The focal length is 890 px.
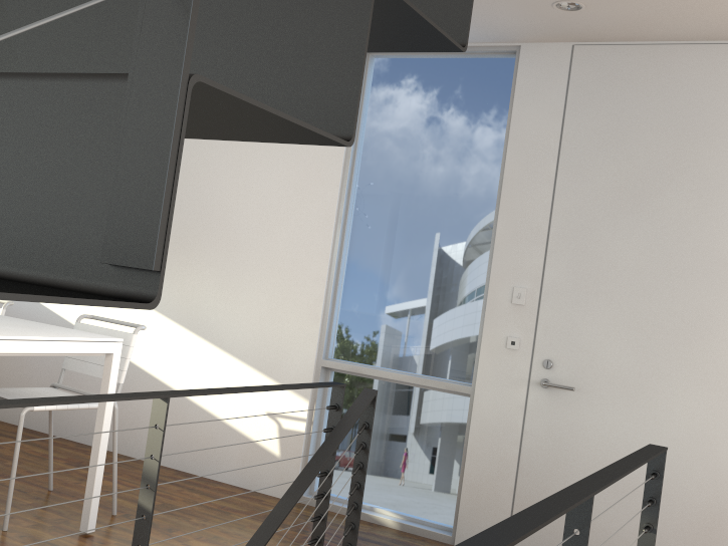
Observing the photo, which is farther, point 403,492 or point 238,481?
point 238,481

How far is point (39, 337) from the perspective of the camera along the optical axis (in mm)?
2951

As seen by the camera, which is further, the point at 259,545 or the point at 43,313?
the point at 43,313

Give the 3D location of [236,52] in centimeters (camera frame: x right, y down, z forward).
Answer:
(-13, -23, 91)

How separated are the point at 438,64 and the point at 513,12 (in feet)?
2.22

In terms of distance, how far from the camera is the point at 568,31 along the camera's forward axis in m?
3.65

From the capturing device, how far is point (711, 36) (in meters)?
3.48

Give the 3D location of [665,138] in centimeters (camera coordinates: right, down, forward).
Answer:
(120, -54, 358)

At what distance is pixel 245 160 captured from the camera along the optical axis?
4.49 m

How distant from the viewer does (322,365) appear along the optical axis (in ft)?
13.8

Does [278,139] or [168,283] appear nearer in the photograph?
[278,139]

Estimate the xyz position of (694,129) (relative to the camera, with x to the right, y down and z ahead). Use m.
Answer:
(1.30, -0.57, 3.53)

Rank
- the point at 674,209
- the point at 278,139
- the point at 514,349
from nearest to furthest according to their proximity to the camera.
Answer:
the point at 278,139
the point at 674,209
the point at 514,349

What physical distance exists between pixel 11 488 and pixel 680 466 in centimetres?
249

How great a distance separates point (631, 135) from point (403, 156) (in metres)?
1.05

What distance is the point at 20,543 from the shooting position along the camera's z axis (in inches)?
121

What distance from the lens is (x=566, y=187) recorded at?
374 cm

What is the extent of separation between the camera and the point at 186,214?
4.64 metres

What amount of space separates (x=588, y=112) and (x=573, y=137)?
12 centimetres

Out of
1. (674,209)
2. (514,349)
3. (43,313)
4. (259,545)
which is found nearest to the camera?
(259,545)

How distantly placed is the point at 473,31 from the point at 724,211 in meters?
1.27

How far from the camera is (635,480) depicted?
3.52 m

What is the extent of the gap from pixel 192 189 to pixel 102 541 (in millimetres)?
1992
